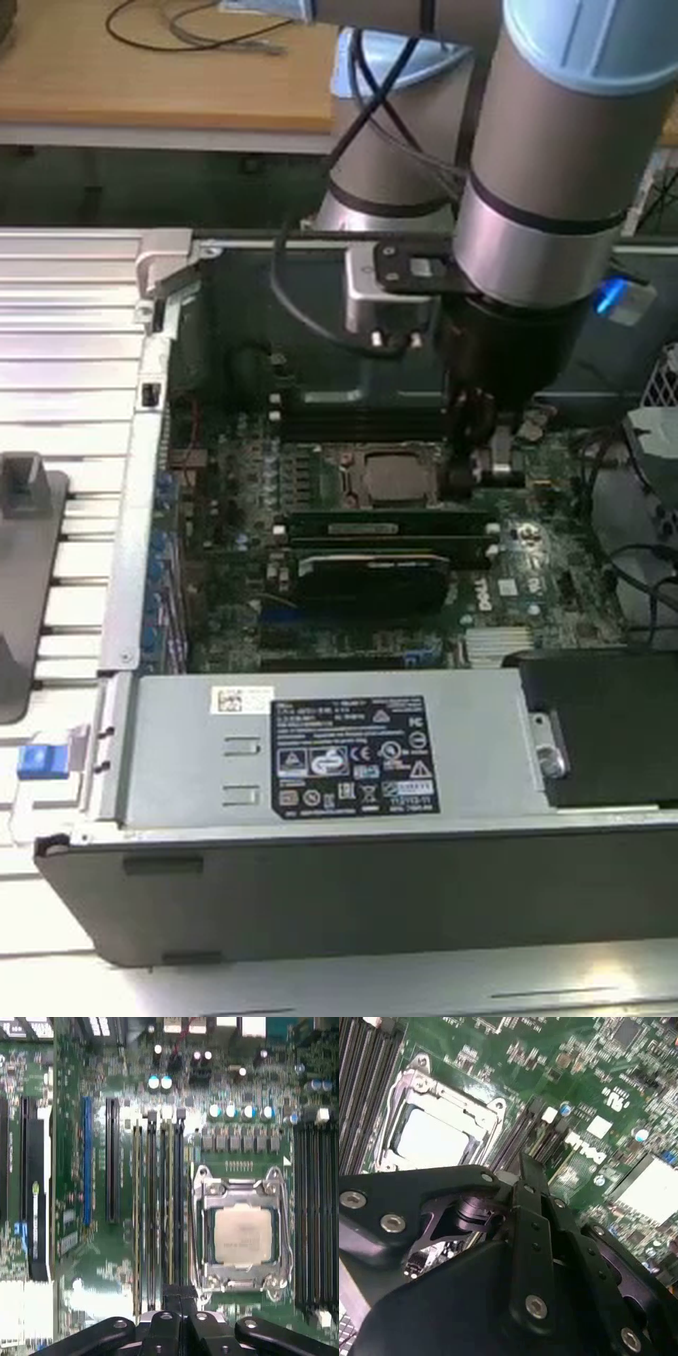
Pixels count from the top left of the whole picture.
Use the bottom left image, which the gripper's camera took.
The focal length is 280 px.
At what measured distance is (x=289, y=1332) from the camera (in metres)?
0.099

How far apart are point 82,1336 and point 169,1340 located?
29 millimetres

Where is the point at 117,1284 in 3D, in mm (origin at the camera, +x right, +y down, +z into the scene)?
(-38, 72, 204)

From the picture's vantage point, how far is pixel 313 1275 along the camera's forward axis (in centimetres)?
21.4

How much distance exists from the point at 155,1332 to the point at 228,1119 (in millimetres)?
164

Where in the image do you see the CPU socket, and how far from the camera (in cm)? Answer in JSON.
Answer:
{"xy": [243, 1232], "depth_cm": 20.7}

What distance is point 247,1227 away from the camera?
20.8 centimetres

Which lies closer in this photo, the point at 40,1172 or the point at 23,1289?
the point at 40,1172

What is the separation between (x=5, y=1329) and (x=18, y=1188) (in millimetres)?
99

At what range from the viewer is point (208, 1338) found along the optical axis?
92 mm

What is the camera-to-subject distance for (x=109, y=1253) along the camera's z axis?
20.5cm

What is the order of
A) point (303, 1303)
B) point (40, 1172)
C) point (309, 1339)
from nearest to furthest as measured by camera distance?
point (309, 1339) < point (40, 1172) < point (303, 1303)

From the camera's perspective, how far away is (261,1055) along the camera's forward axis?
0.210 m

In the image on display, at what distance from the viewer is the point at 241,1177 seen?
21.6cm

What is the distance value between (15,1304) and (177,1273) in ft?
0.379

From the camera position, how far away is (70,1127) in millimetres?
158

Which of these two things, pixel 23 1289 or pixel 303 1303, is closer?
pixel 23 1289

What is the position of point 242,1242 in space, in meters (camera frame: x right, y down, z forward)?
(0.053, 0.041, 0.207)
